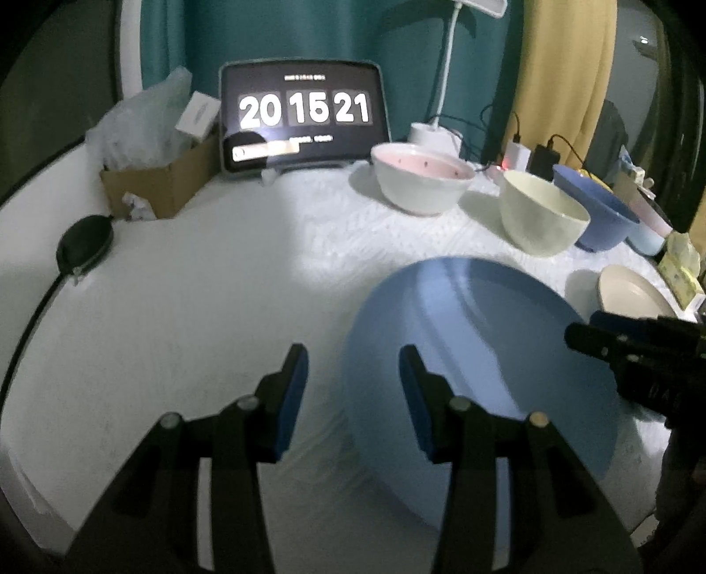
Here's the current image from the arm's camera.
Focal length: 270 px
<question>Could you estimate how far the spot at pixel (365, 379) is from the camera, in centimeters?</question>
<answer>13.2 centimeters</answer>
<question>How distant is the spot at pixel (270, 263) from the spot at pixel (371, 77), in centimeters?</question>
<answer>34.4 centimeters</answer>
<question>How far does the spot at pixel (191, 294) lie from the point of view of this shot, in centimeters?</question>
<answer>18.1 centimeters</answer>
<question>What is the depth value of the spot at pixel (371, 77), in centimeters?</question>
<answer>33.1 centimeters</answer>
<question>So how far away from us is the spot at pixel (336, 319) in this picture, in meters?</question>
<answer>0.177 meters</answer>
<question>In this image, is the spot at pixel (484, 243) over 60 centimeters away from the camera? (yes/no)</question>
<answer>no</answer>
